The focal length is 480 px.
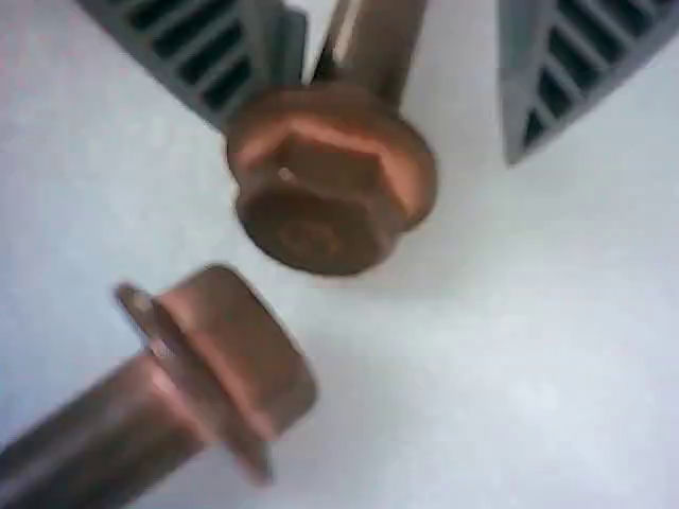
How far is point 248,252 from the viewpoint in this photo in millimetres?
131

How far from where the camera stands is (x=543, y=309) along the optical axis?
13.9 centimetres

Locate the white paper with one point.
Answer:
(552, 350)
